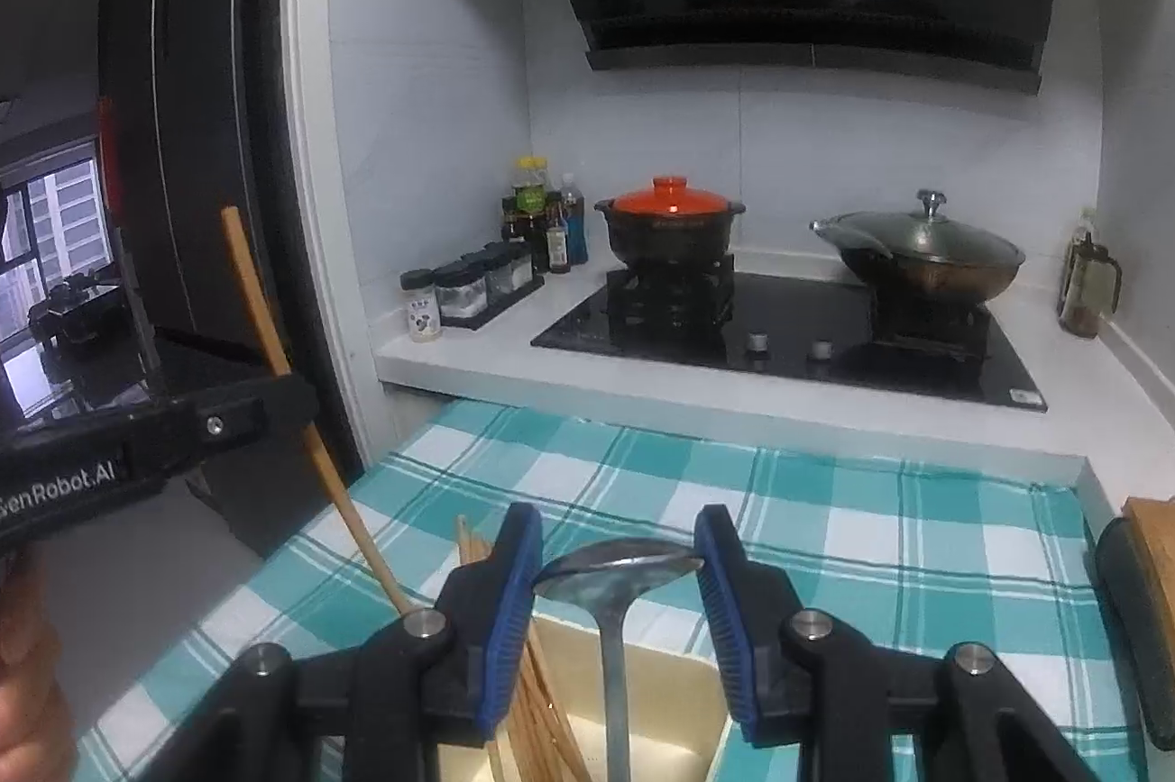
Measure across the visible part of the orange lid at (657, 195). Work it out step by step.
Real size ≈ 15.7 cm
Edges: (623, 195), (719, 195)
Apparent size = 719 − 623 = 96 px
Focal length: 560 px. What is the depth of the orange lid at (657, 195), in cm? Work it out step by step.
Depth = focal length × real size ÷ apparent size = 560 × 15.7 ÷ 96 = 91.6 cm
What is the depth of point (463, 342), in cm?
86.0
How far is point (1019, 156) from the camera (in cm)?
80.9
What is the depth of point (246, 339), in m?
0.911
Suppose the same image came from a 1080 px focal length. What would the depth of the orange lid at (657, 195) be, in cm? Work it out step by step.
Depth = focal length × real size ÷ apparent size = 1080 × 15.7 ÷ 96 = 176.6 cm
